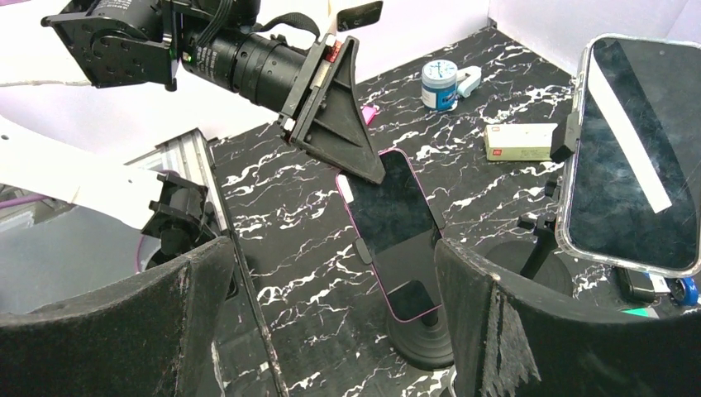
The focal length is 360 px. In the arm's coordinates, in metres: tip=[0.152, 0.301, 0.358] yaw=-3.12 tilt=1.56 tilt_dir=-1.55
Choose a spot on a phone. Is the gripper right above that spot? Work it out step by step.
Phone: pixel (389, 219)
Where the gripper would land: below the image
Error right in the image ~ 0.021 m
Error up in the image ~ 0.111 m
Image right, in the arm's axes = (cos(yaw), sin(yaw)) = (cos(-3.12), sin(-3.12)) = (-1.000, -0.022)
Image up, in the arm's axes = (-sin(yaw), cos(yaw)) = (0.022, -1.000)
Move = error right * image right + error up * image up = 0.021 * (-1.000, -0.022) + 0.111 * (0.022, -1.000) = (-0.019, -0.111) m
New position = tip + move = (0.152, 0.301) + (-0.019, -0.111) = (0.133, 0.190) m
Distance to move = sqrt((-0.019)**2 + (-0.111)**2) = 0.113 m
Lined up (within 0.02 m)? 0.113 >= 0.02, so no
